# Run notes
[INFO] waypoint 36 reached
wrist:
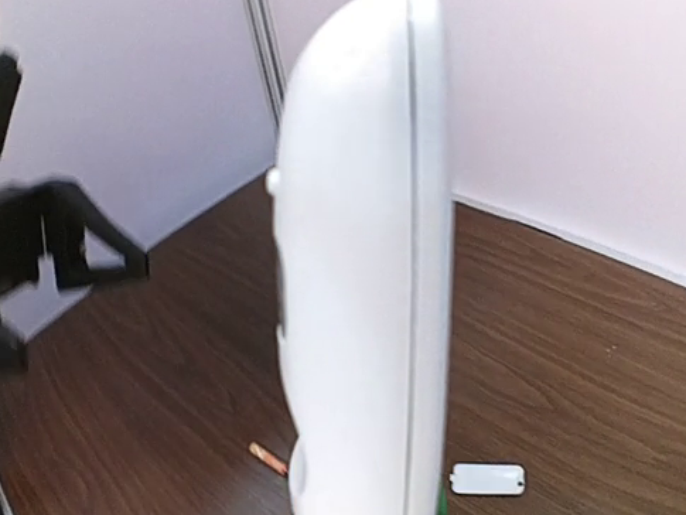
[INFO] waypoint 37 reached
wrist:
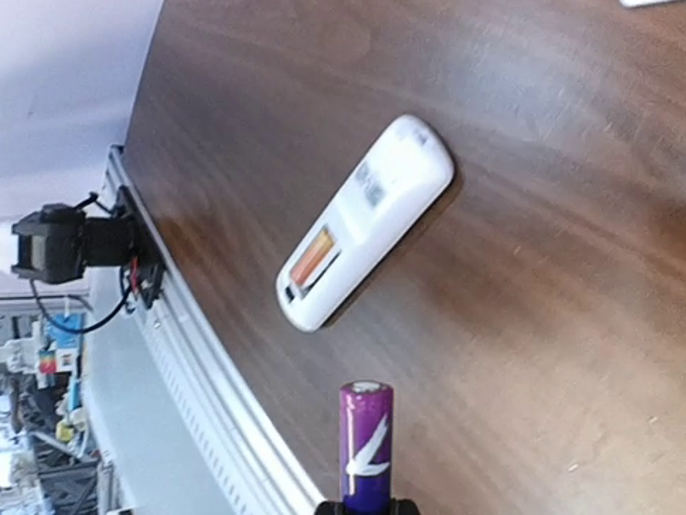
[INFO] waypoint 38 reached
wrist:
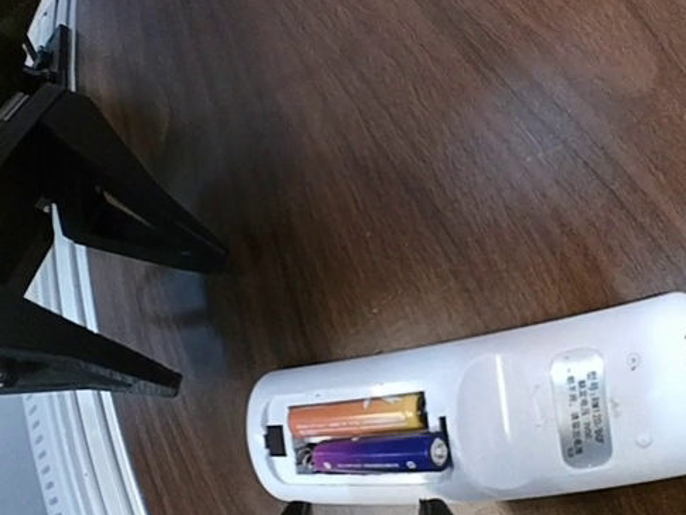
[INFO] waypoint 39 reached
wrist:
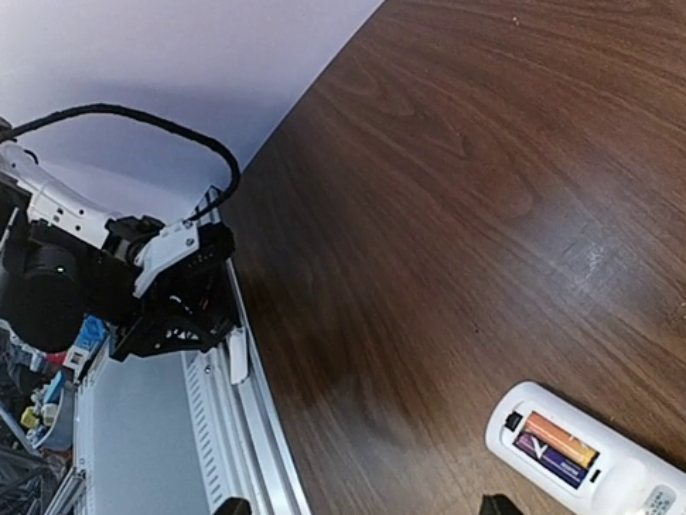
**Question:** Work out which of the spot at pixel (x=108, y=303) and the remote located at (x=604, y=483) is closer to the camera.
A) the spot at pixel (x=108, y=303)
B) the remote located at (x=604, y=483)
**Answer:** B)

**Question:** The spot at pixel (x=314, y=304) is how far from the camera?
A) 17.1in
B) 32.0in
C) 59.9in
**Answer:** A)

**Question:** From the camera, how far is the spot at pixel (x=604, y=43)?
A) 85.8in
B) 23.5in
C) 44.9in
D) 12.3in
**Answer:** D)

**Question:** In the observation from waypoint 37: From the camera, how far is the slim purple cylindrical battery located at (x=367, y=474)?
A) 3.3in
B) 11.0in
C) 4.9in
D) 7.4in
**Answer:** A)

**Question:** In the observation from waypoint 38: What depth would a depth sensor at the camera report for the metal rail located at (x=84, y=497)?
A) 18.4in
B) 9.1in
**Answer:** B)

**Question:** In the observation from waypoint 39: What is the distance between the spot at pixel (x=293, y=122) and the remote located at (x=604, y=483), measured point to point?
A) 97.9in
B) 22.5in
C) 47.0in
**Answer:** B)

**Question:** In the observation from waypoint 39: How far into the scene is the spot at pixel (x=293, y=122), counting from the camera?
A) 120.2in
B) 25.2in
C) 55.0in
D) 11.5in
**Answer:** B)

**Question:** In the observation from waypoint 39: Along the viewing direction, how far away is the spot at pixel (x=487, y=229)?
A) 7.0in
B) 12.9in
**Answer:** B)

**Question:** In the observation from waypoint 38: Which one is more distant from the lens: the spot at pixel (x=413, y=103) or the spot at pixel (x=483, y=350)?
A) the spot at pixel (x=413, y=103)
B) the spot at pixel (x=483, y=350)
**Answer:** A)

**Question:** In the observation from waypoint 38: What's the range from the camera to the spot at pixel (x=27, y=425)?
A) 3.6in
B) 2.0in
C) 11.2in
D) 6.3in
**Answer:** C)

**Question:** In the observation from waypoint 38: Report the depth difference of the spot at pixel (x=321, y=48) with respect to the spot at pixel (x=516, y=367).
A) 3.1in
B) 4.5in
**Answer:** A)

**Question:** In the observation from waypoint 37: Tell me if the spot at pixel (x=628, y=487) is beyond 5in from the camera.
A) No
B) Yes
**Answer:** B)

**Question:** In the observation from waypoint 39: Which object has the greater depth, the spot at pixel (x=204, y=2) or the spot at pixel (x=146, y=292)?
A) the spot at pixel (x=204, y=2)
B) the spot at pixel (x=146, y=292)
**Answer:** A)

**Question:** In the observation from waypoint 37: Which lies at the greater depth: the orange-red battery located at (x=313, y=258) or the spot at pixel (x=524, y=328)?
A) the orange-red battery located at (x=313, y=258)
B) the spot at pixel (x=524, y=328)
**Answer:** A)

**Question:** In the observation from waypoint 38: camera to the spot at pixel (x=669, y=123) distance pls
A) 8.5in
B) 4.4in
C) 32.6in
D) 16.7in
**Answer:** B)

